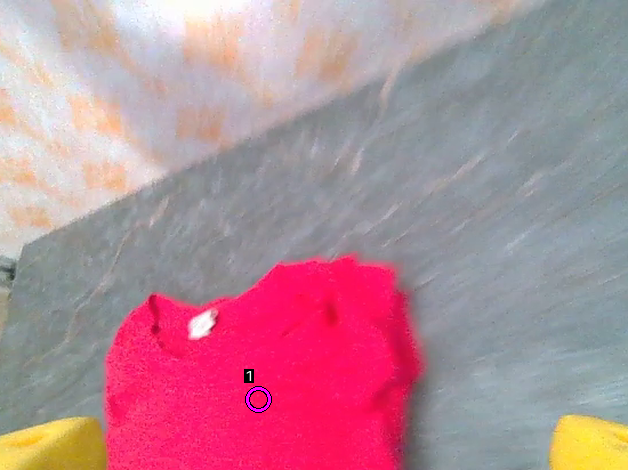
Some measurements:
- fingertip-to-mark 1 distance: 208 mm
